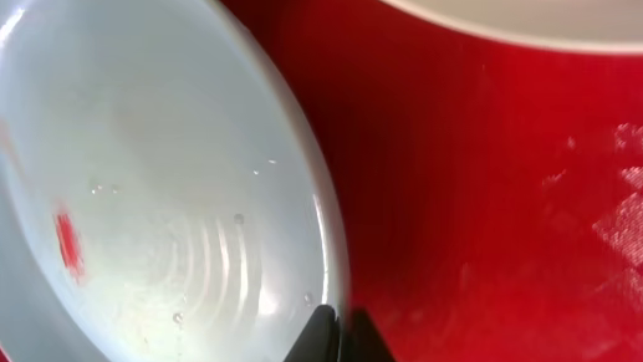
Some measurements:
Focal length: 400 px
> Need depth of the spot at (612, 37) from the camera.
Close to 2.6 inches.
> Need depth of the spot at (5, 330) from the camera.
Close to 7.1 inches.
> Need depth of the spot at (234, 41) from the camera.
Close to 4.4 inches.
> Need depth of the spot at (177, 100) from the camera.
Close to 5.0 inches.
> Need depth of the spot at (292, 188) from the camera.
Close to 4.5 inches.
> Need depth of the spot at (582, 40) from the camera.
Close to 2.6 inches.
